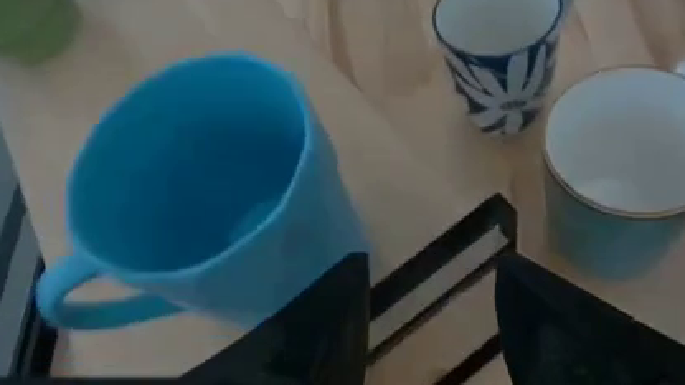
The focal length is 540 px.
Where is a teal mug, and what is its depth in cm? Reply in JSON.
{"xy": [641, 134], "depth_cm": 27.7}
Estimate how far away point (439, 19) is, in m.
0.36
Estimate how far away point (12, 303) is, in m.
1.47
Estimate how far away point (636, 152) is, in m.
0.27
